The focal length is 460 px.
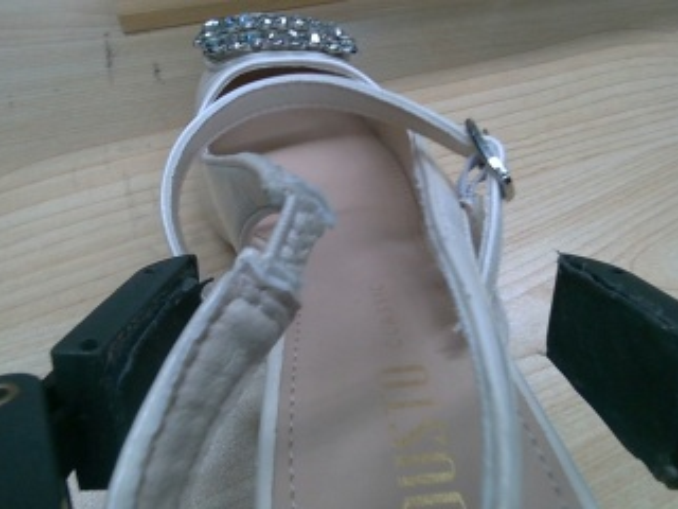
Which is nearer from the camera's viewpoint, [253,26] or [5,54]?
[253,26]

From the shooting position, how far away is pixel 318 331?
11.3 centimetres

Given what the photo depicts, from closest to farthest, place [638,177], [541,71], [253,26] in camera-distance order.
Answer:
[253,26], [638,177], [541,71]

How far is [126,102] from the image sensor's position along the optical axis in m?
0.203

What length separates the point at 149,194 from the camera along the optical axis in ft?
0.575

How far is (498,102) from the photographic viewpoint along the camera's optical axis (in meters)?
0.224

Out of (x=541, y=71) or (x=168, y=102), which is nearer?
(x=168, y=102)

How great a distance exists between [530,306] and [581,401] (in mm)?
35

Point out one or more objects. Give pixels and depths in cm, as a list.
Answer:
- rhinestone ornament [274, 34]: 15.9 cm

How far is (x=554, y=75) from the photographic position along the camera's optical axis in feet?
0.785

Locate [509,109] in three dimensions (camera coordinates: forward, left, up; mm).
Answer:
(222, -82, 70)

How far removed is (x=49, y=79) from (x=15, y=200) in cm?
7.3

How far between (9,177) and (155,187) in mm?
57

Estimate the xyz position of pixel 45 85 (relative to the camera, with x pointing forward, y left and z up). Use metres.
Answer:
(0.206, 0.134, 0.077)

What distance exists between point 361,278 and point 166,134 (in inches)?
4.70

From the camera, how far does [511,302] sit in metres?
0.165

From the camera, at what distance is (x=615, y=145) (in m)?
0.214

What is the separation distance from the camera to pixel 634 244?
18.4cm
